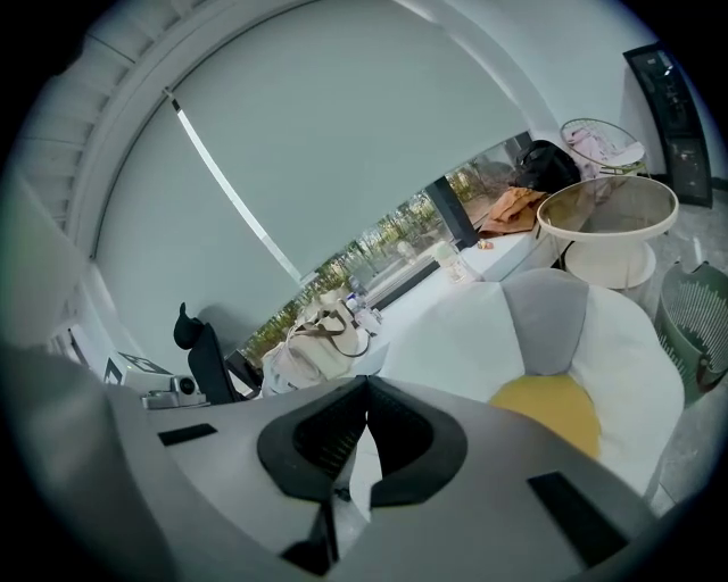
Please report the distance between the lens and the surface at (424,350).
About 53 cm
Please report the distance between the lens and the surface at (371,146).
About 65 cm
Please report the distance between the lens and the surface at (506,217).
About 68 cm
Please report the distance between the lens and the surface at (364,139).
About 63 cm
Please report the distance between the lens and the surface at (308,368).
About 66 cm
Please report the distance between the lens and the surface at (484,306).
About 49 cm
